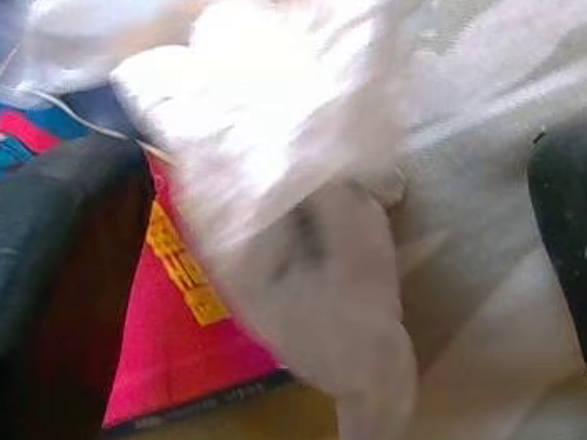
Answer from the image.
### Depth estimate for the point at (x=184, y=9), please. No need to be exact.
roughly 10 centimeters

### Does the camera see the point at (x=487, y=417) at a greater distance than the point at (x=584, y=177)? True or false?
true

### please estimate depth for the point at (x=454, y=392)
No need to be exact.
roughly 10 centimeters

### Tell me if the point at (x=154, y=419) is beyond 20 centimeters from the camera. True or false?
false

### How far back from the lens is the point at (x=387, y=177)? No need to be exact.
roughly 9 centimeters

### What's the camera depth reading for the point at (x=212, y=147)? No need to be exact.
roughly 8 centimeters

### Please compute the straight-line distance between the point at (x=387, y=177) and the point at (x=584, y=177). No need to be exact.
roughly 3 centimeters

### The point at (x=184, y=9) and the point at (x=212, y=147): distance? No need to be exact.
roughly 3 centimeters

